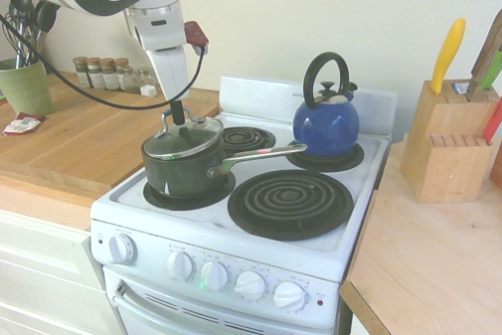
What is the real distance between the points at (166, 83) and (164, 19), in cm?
9.0
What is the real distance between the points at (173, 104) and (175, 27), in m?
0.161
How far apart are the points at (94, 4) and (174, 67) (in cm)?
12.4
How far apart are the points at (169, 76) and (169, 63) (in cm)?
1.8
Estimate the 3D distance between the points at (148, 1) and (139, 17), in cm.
2.7
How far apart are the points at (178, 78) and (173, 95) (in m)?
0.029
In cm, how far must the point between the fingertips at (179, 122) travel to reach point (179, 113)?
2.8
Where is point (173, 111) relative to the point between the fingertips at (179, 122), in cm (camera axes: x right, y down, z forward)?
-0.2, -1.4, -3.3
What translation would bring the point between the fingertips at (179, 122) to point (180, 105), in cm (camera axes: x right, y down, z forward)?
1.2, -2.4, -3.7
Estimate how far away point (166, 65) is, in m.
0.562
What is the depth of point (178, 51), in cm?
56.5
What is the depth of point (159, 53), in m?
0.558
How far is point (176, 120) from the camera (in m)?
0.718
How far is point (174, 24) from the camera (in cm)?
56.0
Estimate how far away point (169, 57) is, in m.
0.561
